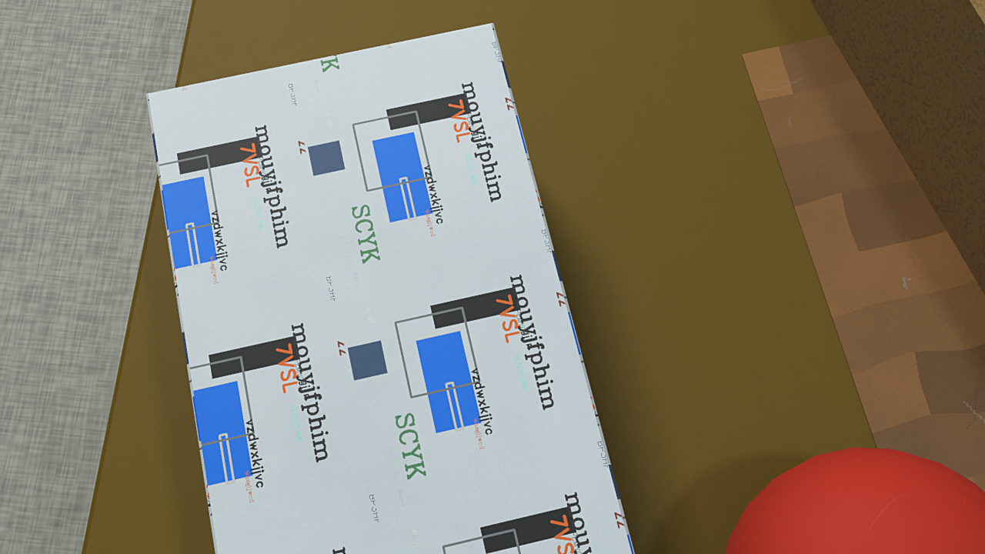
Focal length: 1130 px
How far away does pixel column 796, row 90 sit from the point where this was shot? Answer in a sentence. From the look of it, pixel column 796, row 90 is 38.9 cm from the camera.
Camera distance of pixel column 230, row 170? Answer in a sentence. Seen from the camera, pixel column 230, row 170 lies at a depth of 30.8 cm.
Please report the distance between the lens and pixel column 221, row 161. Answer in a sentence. Relative to the camera, pixel column 221, row 161 sits at a depth of 30.8 cm.
